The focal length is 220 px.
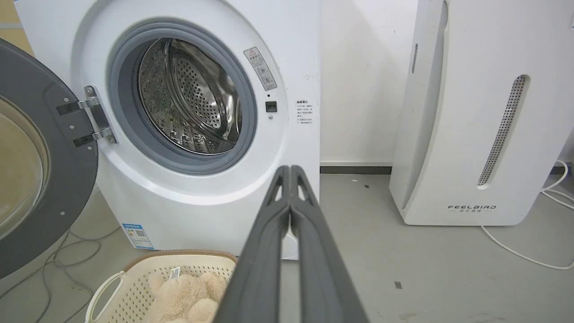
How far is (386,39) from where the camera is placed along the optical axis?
2.579 feet

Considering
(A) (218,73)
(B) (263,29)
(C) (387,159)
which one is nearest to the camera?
(B) (263,29)

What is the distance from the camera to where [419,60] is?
59.6 cm

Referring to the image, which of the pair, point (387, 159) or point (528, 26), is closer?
point (528, 26)

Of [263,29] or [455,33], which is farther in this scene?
[455,33]

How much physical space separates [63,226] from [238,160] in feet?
1.37

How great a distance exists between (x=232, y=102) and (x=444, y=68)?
0.66 metres

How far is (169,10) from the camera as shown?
385mm

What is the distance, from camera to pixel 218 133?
2.961 ft

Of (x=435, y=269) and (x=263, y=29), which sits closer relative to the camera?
(x=263, y=29)

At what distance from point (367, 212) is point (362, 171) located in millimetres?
253

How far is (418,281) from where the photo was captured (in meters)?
0.59

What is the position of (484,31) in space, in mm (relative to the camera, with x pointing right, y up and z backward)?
(425, 272, -452)

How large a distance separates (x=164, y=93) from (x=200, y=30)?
19.07 inches

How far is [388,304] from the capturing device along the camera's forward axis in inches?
21.40

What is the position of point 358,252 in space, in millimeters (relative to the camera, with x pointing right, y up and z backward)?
(226, -295, -686)

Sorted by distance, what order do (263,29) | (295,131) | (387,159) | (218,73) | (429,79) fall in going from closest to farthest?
(263,29), (295,131), (429,79), (218,73), (387,159)

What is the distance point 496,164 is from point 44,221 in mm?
1099

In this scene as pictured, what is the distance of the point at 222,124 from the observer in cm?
88.3

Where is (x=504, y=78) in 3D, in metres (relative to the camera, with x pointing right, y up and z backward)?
(0.501, 0.184, -0.484)

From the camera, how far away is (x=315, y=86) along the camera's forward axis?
400 mm

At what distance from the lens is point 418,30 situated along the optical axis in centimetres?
59.7

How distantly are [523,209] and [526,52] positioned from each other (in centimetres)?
48.3
